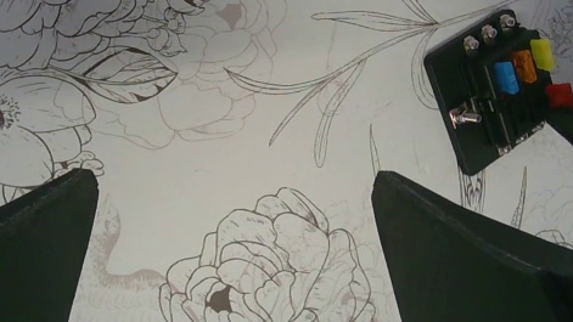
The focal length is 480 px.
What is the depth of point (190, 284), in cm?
25.6
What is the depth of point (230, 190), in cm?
25.5
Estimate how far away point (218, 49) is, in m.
0.242
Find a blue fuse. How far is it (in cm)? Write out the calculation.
Pixel: (504, 71)
Endpoints: (502, 62), (511, 94)
Size in the image = sqrt((511 - 502)^2 + (94 - 62)^2) = 33 px
True size ≈ 1.9 cm
Distance = focal length * true size / size in the image = 480 * 1.9 / 33 = 27.6 cm
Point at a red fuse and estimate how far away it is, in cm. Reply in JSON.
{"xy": [561, 92], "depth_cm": 28.5}
